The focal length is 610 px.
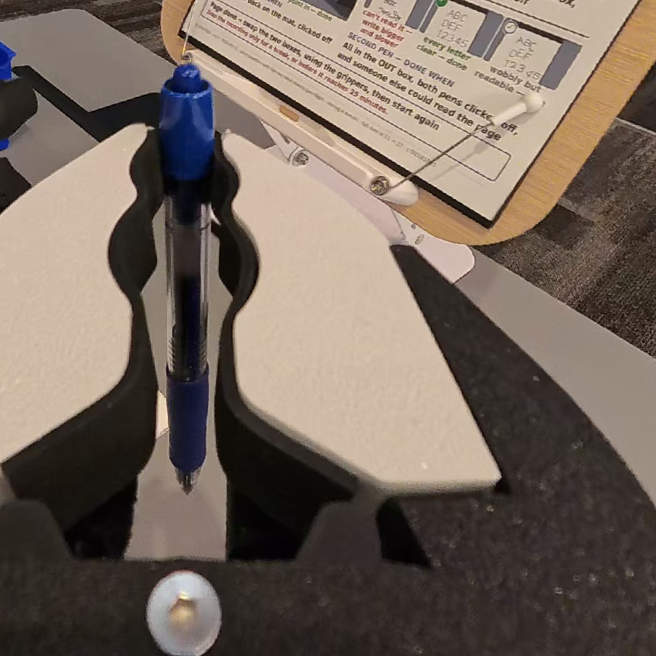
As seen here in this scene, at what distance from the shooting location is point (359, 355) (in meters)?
0.08

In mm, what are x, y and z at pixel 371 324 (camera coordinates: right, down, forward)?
(5, -2, 85)

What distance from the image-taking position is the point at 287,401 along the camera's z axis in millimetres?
75

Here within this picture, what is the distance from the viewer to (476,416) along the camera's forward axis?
3.09 inches

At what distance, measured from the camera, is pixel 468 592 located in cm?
6.1

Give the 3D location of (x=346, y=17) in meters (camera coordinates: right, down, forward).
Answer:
(0.013, -0.203, 0.373)

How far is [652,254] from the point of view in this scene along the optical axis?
1975 mm

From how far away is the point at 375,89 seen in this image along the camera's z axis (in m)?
0.37

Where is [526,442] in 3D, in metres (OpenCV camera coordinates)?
(0.020, 0.010, 0.077)

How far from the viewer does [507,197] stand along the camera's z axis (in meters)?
0.35

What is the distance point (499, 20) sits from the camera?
33.1cm

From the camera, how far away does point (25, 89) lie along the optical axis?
0.30m
